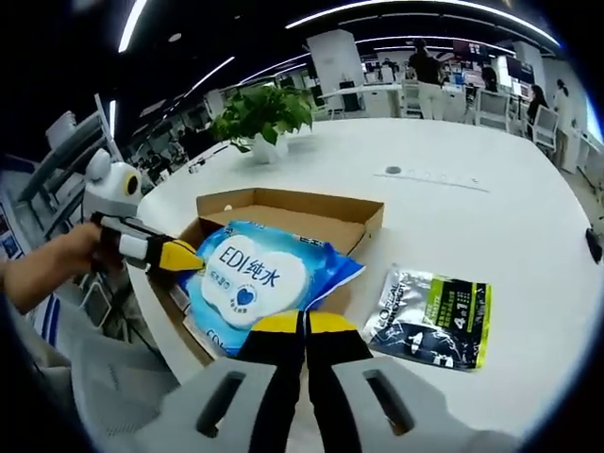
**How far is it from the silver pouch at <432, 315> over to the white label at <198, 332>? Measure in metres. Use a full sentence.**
The white label at <198, 332> lies at a distance from the silver pouch at <432, 315> of about 0.274m.

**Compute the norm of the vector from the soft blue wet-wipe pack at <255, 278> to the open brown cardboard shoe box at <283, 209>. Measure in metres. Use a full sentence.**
The Euclidean distance from the soft blue wet-wipe pack at <255, 278> to the open brown cardboard shoe box at <283, 209> measures 0.264m.

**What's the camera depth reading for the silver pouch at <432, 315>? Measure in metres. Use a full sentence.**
The picture puts the silver pouch at <432, 315> at a depth of 0.181m.

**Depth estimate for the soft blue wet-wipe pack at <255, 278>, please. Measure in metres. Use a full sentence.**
The soft blue wet-wipe pack at <255, 278> is at a depth of 0.150m.

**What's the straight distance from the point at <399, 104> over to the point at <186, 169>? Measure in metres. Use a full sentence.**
Between the point at <399, 104> and the point at <186, 169>, the distance is 3.177m.

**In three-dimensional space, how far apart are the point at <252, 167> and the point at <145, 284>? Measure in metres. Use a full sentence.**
Taking depth into account, the point at <252, 167> and the point at <145, 284> are 0.560m apart.

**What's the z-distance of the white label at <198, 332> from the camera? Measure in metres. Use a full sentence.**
The estimated depth of the white label at <198, 332> from the camera is 0.180m.

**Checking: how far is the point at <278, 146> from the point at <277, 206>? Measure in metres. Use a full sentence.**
The distance from the point at <278, 146> to the point at <277, 206> is 0.365m.

